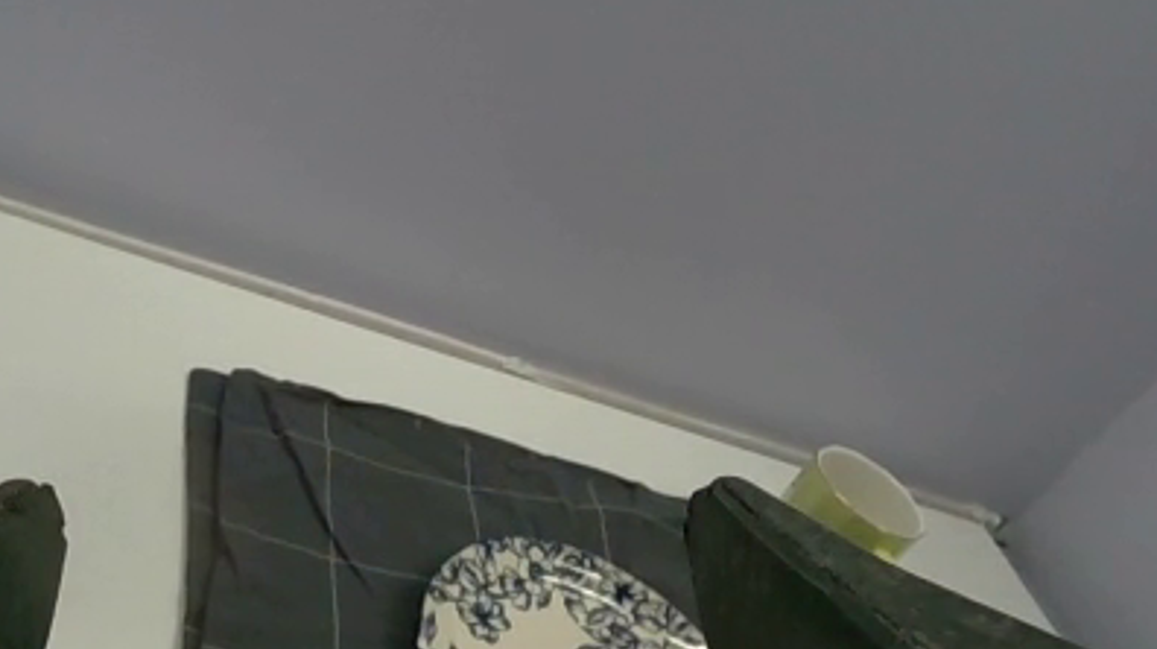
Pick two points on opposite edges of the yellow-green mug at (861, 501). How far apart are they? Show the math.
Physical size ≈ 8.3 cm
Edge pixels: (805, 468), (918, 535)
Apparent size = √((918 - 805)² + (535 - 468)²) = 131 px
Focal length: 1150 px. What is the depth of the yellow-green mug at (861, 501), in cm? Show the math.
Distance = focal length × physical size / apparent size = 1150 × 8.3 / 131 = 72.9 cm
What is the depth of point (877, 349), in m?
0.956
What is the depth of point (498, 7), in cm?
74.5
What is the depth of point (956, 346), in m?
0.966
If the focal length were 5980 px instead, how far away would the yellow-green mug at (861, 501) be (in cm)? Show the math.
Distance = focal length × physical size / apparent size = 5980 × 8.3 / 131 = 378.9 cm
